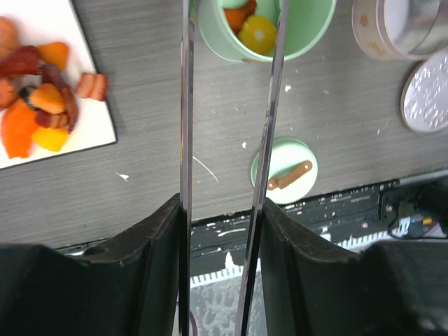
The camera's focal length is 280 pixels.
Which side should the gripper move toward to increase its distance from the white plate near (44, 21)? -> Right.
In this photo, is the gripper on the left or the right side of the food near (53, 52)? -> Right.
